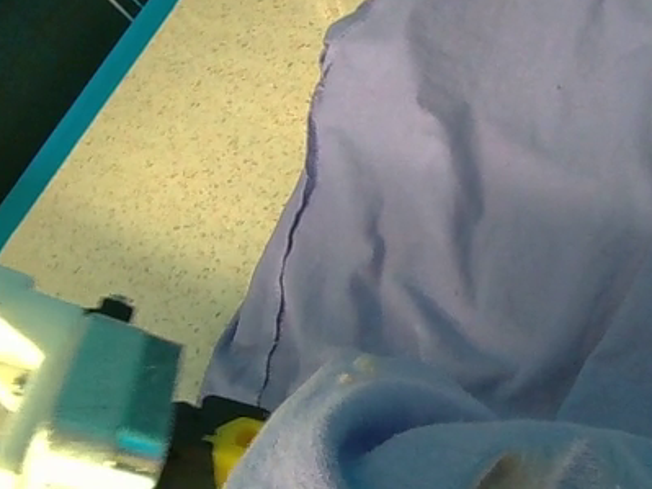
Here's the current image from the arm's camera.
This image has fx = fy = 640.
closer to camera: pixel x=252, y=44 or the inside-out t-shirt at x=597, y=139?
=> inside-out t-shirt at x=597, y=139
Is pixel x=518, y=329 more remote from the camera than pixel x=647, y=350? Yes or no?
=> yes
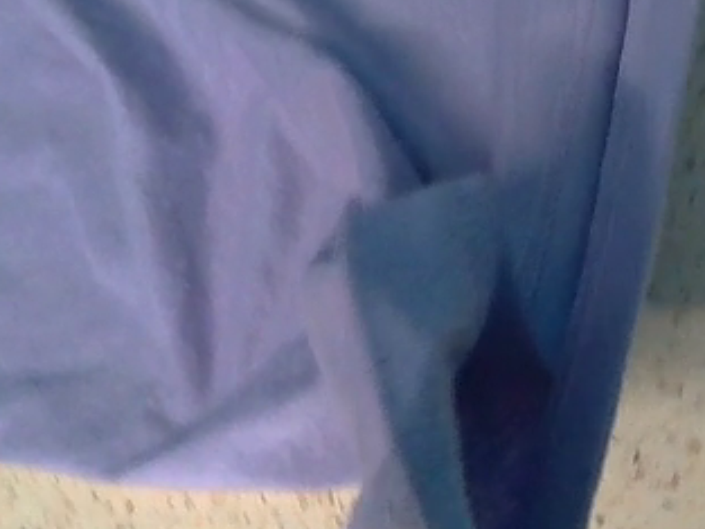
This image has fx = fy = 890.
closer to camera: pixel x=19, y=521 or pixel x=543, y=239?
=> pixel x=543, y=239
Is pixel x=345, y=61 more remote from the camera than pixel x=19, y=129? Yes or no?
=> no
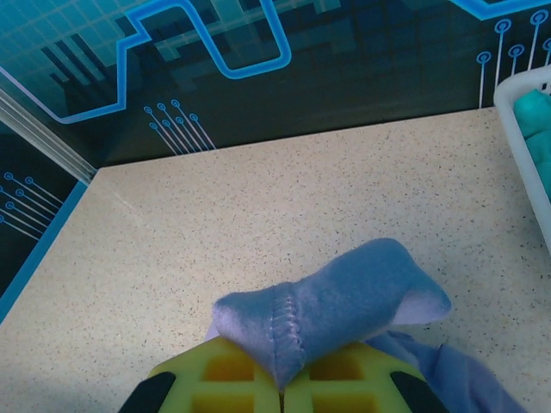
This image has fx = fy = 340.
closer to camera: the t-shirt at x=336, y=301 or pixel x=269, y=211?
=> t-shirt at x=336, y=301
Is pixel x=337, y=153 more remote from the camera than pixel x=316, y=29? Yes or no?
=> yes
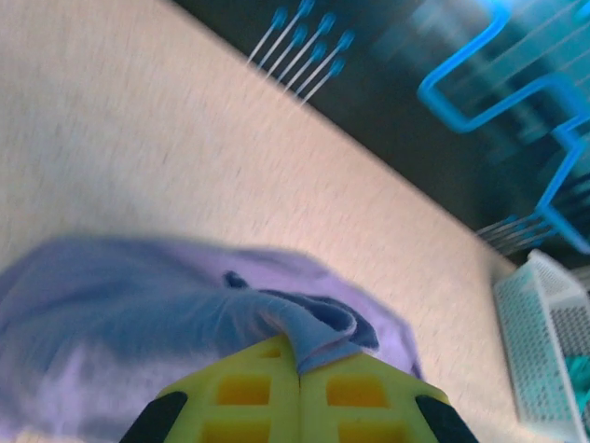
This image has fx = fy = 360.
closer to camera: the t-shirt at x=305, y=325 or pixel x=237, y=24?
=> t-shirt at x=305, y=325
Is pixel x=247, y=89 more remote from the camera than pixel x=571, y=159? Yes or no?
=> no
